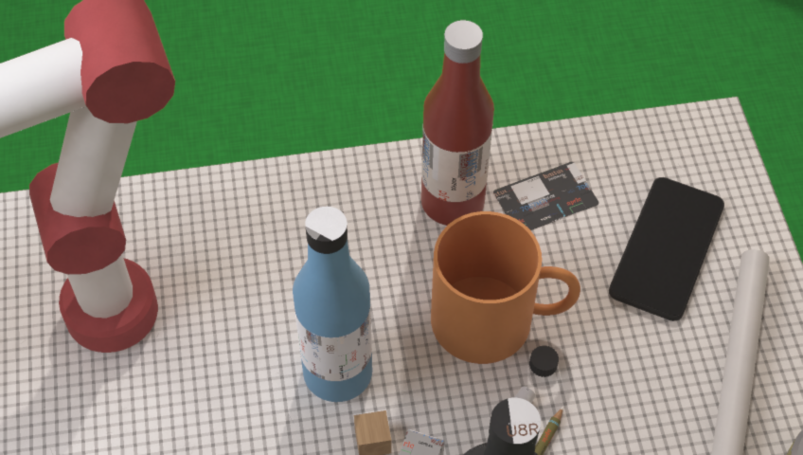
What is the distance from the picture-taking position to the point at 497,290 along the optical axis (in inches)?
46.44

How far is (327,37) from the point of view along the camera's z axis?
2367 millimetres

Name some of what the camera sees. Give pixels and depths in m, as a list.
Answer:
- cube (372, 433): 1.079 m
- phone (667, 248): 1.199 m

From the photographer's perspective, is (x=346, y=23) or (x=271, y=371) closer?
(x=271, y=371)

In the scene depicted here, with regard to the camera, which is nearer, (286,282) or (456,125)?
(456,125)

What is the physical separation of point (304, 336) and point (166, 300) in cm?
18.8

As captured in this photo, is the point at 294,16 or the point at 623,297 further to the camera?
the point at 294,16

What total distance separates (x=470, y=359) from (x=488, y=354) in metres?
0.019

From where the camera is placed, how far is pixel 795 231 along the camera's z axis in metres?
2.144

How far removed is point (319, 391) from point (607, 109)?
4.220 feet

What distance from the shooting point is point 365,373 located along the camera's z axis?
110.8cm

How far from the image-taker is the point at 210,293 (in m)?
1.181

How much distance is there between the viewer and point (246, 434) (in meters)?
1.107

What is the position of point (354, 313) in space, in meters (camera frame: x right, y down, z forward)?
(-0.036, 0.066, 1.010)

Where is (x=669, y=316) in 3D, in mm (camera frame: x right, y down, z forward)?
(236, 78, 1162)

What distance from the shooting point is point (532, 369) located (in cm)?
113.7

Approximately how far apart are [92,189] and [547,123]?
1.600ft

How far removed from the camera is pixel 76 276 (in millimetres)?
1073
